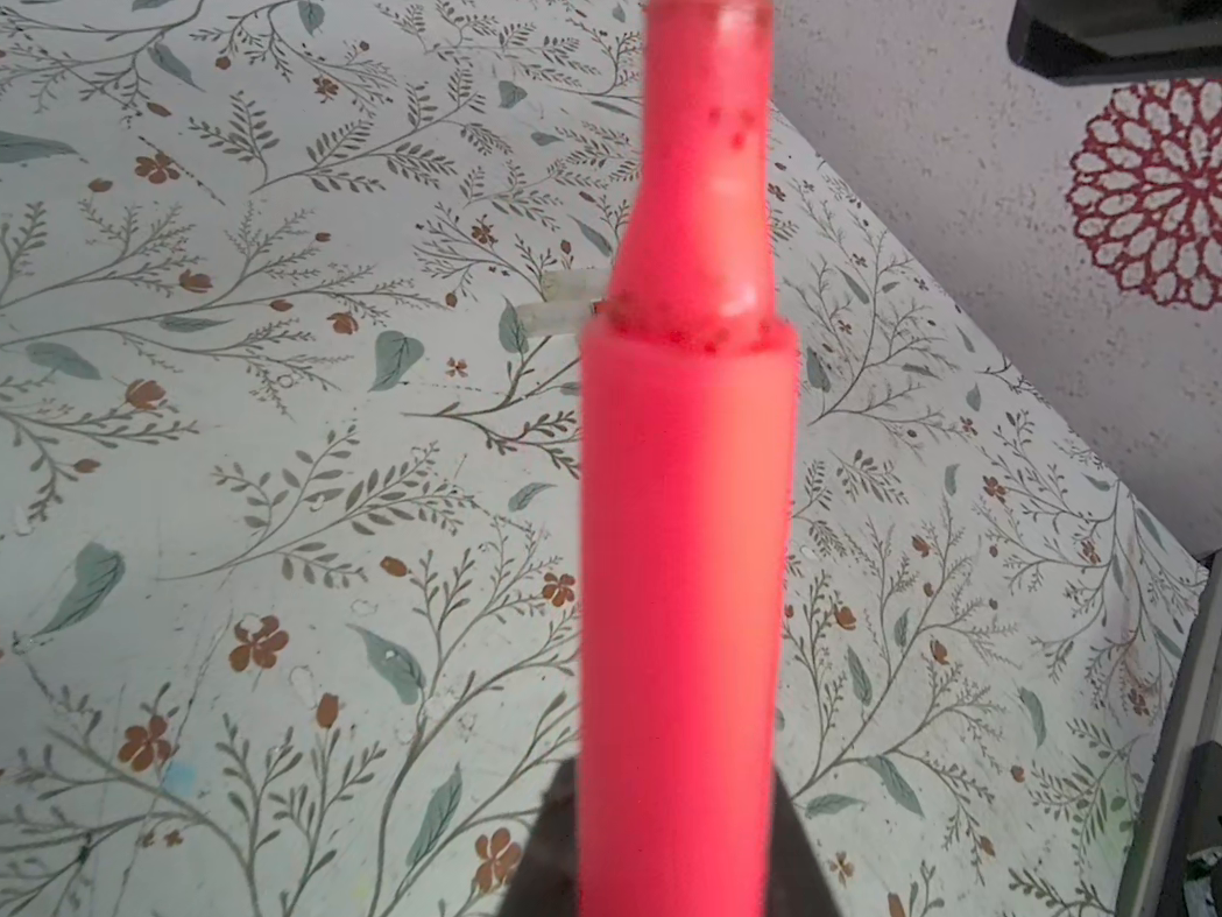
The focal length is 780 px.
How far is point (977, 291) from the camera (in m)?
0.66
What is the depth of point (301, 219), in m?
0.35
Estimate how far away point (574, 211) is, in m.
0.46
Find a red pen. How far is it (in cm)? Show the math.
Position in the image: (686, 341)
Edge pixels: (583, 466), (791, 468)
Size in pixels = sqrt((791 - 583)**2 + (468 - 466)**2) = 208 px
Real size ~ 1.4 cm
Distance from the camera = focal length * real size / size in pixels = 780 * 1.4 / 208 = 5.2 cm
